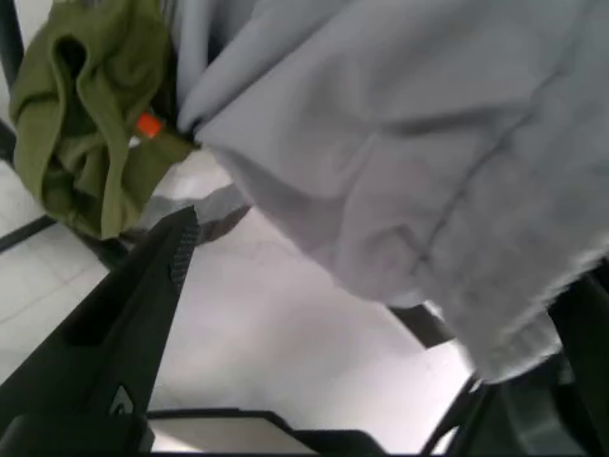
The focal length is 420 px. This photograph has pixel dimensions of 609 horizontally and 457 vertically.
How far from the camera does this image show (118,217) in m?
0.35

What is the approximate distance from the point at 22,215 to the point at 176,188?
0.40m

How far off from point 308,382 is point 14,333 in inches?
17.73

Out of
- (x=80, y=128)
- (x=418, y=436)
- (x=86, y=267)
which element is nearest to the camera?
(x=80, y=128)

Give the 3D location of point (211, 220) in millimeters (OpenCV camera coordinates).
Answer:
(-140, -12, 628)

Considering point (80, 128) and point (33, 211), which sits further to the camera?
point (33, 211)

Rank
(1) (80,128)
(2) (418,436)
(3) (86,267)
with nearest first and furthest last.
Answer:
(1) (80,128)
(3) (86,267)
(2) (418,436)

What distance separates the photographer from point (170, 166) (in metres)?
0.33

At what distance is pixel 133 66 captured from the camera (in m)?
0.29

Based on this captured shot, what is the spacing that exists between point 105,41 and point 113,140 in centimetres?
6.6

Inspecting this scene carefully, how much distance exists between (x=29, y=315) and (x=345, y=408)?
1.718 feet

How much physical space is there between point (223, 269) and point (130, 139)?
1.545 ft

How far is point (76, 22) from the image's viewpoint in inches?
10.80

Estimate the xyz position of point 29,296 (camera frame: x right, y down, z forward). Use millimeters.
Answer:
(-400, 99, 613)

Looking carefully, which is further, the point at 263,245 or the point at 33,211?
the point at 263,245

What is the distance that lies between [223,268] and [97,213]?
0.40m

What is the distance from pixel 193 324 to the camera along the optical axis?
26.94 inches

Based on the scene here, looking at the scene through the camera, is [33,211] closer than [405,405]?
Yes

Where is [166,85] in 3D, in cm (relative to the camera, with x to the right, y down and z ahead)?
(-10.4, -10.8, 31.7)

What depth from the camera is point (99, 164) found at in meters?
0.31

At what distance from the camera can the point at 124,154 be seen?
0.985 ft

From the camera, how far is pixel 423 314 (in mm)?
840

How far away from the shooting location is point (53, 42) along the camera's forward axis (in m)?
0.26
